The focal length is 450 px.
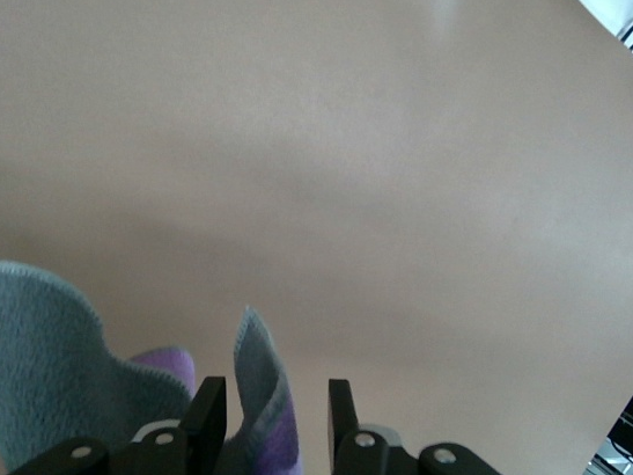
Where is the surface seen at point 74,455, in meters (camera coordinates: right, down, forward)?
(-0.058, 0.052, 0.103)

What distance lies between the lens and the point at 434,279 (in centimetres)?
63.1

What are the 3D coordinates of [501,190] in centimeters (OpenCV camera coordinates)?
(25.8, -6.5, 63.4)

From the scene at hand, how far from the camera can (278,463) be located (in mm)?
147

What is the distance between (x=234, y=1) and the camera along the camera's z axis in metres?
0.391

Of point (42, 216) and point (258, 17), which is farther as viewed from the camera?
point (258, 17)

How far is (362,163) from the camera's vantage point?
1.674 ft

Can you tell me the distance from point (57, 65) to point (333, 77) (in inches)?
9.77

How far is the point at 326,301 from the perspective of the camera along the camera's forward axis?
1.817 ft

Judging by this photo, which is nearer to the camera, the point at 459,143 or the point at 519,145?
the point at 459,143

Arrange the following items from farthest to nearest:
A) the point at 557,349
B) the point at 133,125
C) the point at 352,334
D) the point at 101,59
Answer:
the point at 557,349 → the point at 352,334 → the point at 133,125 → the point at 101,59

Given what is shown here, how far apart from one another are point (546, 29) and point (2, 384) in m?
0.654

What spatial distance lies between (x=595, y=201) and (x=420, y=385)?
41.9 cm

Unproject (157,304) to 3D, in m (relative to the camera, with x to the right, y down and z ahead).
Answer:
(-0.162, 0.068, 0.452)

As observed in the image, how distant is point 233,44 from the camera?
1.320 ft

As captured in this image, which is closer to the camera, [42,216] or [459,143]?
[42,216]

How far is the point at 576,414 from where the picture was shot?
101.9cm

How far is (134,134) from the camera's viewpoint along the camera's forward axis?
15.33 inches

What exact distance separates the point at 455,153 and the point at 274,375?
17.73 inches

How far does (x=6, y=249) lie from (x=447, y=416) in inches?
27.48

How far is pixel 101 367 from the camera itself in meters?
0.204

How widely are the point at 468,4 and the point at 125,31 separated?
1.192 ft

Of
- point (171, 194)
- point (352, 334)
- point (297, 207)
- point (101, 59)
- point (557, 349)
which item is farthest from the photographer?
point (557, 349)
